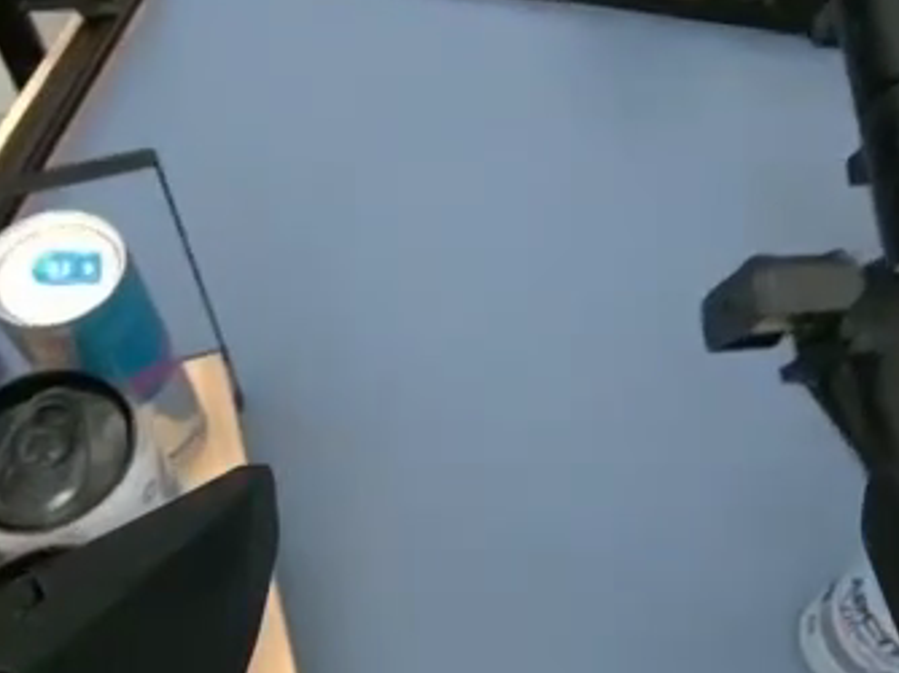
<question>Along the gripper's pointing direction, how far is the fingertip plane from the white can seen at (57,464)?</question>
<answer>131 mm</answer>
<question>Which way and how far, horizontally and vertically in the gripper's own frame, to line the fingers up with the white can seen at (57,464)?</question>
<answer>138 mm to the left and 62 mm down</answer>
